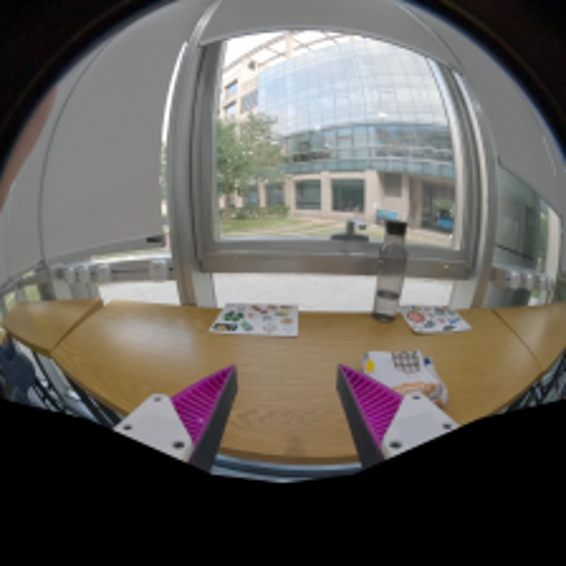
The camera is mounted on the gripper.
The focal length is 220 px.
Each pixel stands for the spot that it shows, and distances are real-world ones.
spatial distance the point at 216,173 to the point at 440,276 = 0.896 metres
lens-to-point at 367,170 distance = 0.640 metres
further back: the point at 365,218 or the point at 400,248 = the point at 365,218
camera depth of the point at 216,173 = 0.688 metres
